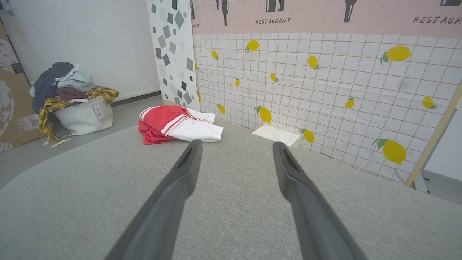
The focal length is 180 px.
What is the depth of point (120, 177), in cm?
33.0
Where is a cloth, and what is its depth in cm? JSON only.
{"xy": [44, 87], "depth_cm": 106.1}
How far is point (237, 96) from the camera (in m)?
1.098
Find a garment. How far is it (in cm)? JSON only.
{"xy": [169, 123], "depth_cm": 42.2}
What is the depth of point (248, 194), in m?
0.286
